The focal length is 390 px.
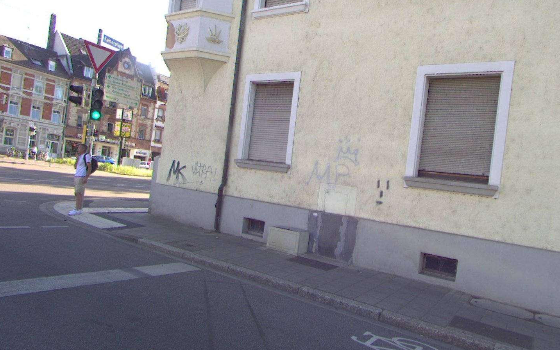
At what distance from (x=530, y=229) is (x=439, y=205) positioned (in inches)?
54.1

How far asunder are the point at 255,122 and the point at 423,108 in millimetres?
3915

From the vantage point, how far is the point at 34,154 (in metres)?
48.2

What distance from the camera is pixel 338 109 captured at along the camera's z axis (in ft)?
24.8

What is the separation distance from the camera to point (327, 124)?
302 inches

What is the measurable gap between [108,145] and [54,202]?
177ft

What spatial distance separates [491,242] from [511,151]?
4.60ft

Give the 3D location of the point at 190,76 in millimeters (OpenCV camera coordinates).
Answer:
(-2243, -2379, 10018)

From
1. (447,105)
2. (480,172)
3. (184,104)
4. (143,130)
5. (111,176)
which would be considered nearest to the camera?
(480,172)

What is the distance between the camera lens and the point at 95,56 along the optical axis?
1056cm

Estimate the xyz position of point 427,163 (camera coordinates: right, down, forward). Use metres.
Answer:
(2.60, -0.20, 6.62)

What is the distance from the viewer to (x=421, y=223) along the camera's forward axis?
21.2 ft

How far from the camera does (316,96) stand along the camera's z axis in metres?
7.89

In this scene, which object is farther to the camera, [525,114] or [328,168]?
[328,168]

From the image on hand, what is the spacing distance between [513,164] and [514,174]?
0.15m

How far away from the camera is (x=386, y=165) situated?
6921mm

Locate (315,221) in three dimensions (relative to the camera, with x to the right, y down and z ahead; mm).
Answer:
(712, 887, 7631)

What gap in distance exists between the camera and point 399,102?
6.86 meters

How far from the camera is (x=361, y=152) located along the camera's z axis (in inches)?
284

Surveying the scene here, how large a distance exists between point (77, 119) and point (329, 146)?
59.7 m

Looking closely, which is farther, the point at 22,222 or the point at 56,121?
the point at 56,121

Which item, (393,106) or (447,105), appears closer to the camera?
(447,105)

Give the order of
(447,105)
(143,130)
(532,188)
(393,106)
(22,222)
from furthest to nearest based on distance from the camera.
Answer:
(143,130), (22,222), (393,106), (447,105), (532,188)
